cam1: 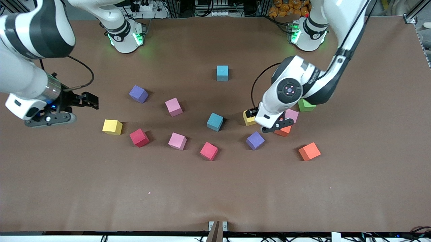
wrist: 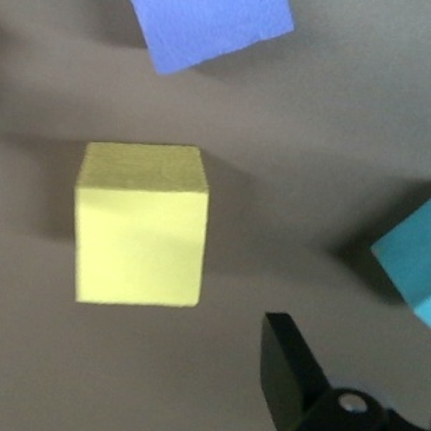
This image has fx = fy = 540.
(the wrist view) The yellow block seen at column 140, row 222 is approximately 2.3 inches in width.
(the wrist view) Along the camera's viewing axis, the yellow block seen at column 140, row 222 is 9.5 inches out.
